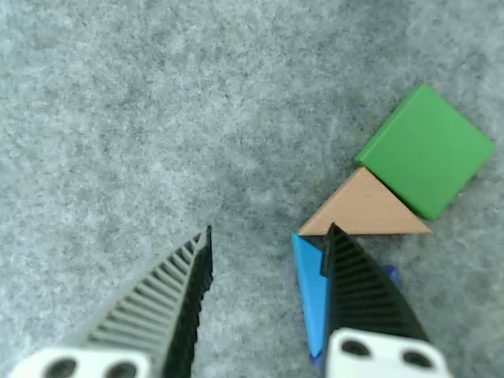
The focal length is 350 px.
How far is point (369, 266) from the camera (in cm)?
10.2
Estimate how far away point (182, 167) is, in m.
0.137
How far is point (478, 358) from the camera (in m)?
0.140
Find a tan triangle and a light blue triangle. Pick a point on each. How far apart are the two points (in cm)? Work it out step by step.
Tan triangle: at (362, 208), depth ≈ 12.7 cm
Light blue triangle: at (309, 292), depth ≈ 13.2 cm
Gap across the image ≈ 3.6 cm
Depth gap = 13.2 − 12.7 = 0.5 cm
Straight-line distance = √(gap across the image² + depth gap²) = √(3.6² + 0.5²) = 3.6 cm
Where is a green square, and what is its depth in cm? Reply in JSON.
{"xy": [425, 150], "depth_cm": 12.5}
